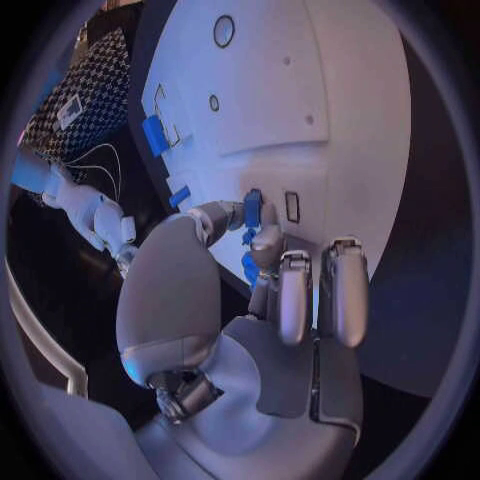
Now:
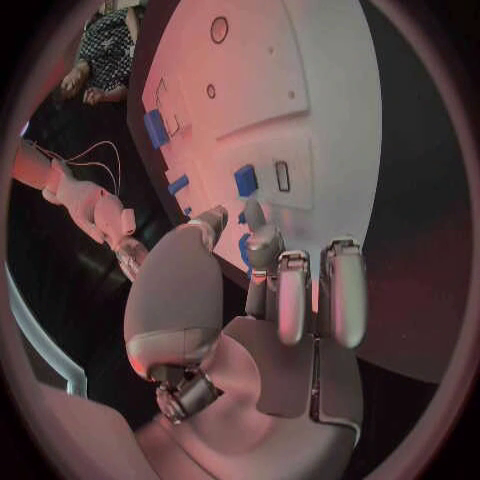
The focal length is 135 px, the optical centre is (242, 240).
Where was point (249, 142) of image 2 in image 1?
[257, 165]
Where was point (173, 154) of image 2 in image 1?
[174, 164]
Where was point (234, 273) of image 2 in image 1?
[236, 283]
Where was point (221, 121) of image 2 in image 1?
[226, 138]
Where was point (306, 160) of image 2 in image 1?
[320, 194]
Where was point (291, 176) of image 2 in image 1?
[302, 208]
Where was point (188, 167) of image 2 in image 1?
[190, 179]
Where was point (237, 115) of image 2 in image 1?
[244, 134]
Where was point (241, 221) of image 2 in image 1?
[245, 242]
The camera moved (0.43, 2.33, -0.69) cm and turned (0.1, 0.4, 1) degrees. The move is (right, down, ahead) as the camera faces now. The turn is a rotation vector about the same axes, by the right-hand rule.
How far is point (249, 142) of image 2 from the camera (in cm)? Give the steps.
In image 1: (257, 165)
Lens distortion: too large to triangulate
Estimated depth ≈ 11.8 cm
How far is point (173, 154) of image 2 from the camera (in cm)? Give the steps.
In image 1: (174, 164)
Lens distortion: too large to triangulate
Estimated depth ≈ 23.4 cm
